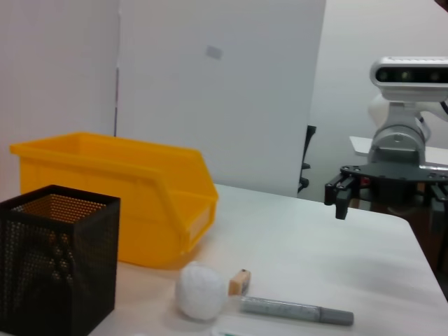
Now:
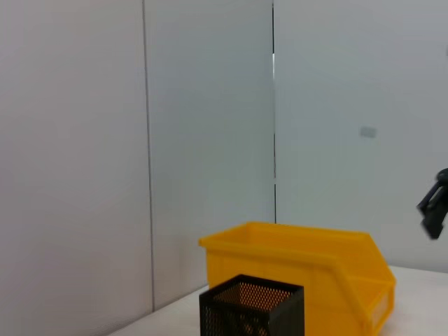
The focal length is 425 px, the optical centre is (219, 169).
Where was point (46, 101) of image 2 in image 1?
out of view
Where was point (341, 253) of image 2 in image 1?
[171, 169]
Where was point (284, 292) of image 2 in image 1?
[96, 204]
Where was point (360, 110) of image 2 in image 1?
[209, 28]
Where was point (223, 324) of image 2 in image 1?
[21, 237]
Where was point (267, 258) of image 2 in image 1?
[89, 170]
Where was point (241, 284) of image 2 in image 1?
[53, 195]
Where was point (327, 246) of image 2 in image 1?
[158, 161]
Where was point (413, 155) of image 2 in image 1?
[252, 81]
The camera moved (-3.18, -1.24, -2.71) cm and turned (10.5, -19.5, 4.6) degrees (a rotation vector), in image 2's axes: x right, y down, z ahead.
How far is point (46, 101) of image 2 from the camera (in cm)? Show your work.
Same point in image 1: out of view, so can't triangulate
Depth by eye ≈ 46.3 cm
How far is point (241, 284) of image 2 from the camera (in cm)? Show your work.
Same point in image 1: (53, 195)
Lens distortion: small
Corrected for the turn = (53, 195) rotated by (-10.5, 19.5, -4.6) degrees = (209, 278)
Shift in x = 209 − 241 = -32 px
Pixels from centre = 209 − 219 = -10 px
Depth = (focal length × move right − pixels from centre × move ahead) ÷ shift = (425 × (-3.18) − (-10) × (-2.71)) ÷ (-32) = (-1351.5 − 27.1) ÷ (-32) = -1378.6 ÷ (-32) = 43.1 cm
